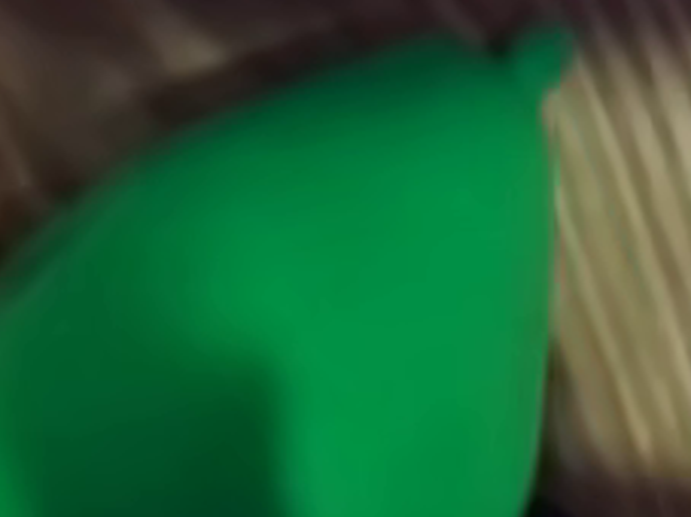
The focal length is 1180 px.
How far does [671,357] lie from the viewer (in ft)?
0.58

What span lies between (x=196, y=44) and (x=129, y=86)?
12mm

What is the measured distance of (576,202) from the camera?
17.2cm

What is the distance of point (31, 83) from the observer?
6.55 inches

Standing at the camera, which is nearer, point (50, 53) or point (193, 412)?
point (193, 412)

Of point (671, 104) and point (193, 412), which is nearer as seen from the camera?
point (193, 412)

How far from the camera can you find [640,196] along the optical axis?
172 millimetres

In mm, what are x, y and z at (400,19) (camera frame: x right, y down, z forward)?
(8, -34, 165)

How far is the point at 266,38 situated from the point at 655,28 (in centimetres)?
5.7

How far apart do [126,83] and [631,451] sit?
0.10 m

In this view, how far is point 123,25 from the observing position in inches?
6.50

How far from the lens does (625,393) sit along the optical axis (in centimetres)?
17.8

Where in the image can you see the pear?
(260,399)

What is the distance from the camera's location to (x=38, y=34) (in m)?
0.17

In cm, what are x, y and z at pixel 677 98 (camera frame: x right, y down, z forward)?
(4.9, -2.3, 16.8)

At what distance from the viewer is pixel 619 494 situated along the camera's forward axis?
0.18 meters

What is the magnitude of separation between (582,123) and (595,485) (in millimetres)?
56
